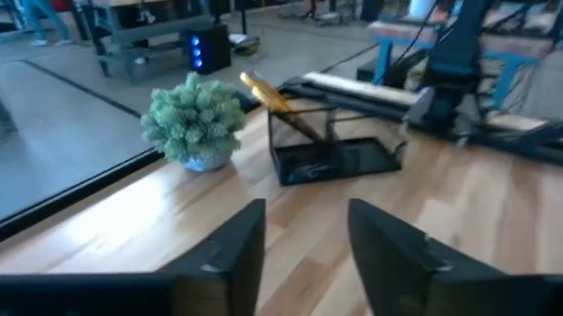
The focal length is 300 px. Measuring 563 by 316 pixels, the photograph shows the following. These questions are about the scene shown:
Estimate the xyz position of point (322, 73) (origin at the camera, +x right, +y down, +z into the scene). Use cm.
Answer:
(45.0, -92.5, 331.7)

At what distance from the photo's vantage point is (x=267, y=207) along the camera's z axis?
0.429 meters

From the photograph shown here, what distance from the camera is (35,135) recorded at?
7.809ft

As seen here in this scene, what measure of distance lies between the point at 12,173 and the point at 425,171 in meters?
2.465

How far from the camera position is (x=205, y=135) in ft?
1.420

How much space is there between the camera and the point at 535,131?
50.4cm

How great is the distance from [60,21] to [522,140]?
5.400 m

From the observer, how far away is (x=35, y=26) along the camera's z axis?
163.32 inches

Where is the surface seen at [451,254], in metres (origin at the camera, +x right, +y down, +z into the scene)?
(0.037, 0.021, 0.065)

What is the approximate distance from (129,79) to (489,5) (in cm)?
352.1

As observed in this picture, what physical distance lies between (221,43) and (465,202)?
3.473 meters

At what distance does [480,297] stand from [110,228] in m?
0.440

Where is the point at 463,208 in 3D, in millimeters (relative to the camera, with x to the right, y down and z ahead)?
(256, 71, 421)

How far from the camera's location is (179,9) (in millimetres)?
3499

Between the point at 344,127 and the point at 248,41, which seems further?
the point at 248,41

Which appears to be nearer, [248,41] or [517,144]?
[517,144]

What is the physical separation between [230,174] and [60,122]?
275.2 cm

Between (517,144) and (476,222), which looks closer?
(476,222)

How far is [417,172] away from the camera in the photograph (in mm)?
494

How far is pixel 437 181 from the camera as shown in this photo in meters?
0.472

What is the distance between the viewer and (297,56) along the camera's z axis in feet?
12.521

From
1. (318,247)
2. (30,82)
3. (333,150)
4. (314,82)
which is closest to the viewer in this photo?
(318,247)

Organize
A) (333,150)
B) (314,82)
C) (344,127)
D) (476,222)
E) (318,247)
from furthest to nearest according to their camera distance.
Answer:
(314,82) → (344,127) → (333,150) → (476,222) → (318,247)
